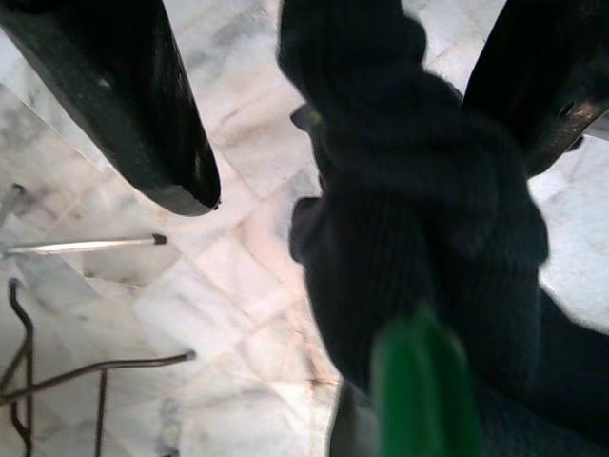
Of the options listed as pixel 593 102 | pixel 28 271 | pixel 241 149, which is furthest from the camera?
pixel 28 271

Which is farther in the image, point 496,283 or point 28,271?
point 28,271

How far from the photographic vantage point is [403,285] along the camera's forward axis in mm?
65

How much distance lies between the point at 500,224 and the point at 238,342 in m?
1.040

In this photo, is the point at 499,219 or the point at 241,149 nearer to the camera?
the point at 499,219

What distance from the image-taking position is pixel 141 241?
92.7cm

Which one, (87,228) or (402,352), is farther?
(87,228)

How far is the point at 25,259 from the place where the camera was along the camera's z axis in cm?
107.2

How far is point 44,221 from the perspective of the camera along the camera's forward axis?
1.025m

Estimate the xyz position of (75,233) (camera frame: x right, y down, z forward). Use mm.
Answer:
(-623, -3, 1016)

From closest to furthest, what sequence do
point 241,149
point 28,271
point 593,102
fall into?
point 593,102 < point 241,149 < point 28,271

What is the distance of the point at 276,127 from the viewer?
0.863 m

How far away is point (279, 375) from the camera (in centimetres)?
105.8

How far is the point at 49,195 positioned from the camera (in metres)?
1.002

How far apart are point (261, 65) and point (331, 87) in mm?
836

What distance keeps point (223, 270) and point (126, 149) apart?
94.0 cm

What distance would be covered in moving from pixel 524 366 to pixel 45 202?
1203 mm

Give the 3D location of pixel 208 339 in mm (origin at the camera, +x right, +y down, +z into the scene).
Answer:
(-268, 290, 1048)

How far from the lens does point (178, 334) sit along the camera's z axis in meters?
1.055

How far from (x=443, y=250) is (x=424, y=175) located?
14 mm

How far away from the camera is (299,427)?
109.9 centimetres

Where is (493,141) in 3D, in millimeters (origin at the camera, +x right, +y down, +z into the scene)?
(33, -16, 66)

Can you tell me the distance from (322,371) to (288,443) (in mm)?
281
